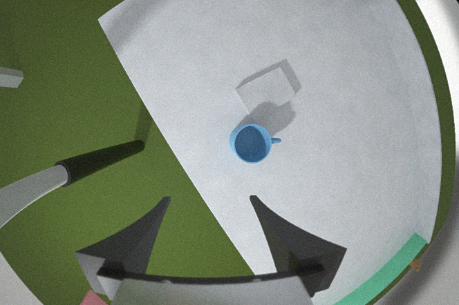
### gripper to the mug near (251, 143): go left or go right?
Right.

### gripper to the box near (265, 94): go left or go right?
Right.

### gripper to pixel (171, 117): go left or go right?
Left.

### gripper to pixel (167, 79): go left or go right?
Left.

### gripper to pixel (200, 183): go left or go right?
Left.

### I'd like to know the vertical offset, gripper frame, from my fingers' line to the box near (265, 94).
Up by 0.143 m.

